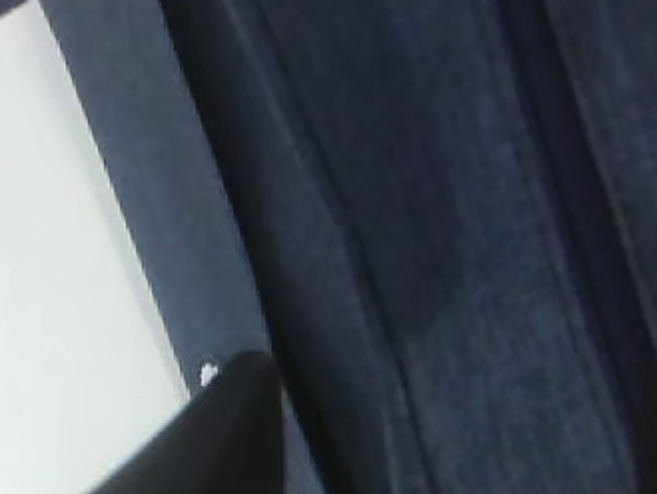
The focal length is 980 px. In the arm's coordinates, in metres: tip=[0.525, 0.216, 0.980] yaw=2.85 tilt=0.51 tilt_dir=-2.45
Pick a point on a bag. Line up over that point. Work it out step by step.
Bag: at (442, 15)
Going straight down, the gripper lands at: (422, 418)
Gap right in the picture ≈ 0.002 m
Gap up in the picture ≈ 0.058 m
Picture right, in the arm's axes = (cos(yaw), sin(yaw)) = (cos(2.85), sin(2.85)) = (-0.958, 0.287)
Picture up, in the arm's axes = (-sin(yaw), cos(yaw)) = (-0.287, -0.958)
Move = gap right * picture right + gap up * picture up = 0.002 * (-0.958, 0.287) + 0.058 * (-0.287, -0.958) = (-0.019, -0.055) m
New position = tip + move = (0.525, 0.216) + (-0.019, -0.055) = (0.506, 0.161) m
Distance to move = sqrt((-0.019)^2 + (-0.055)^2) = 0.058 m
Lined up to begin with (within 0.02 m)? 0.058 >= 0.02, so no
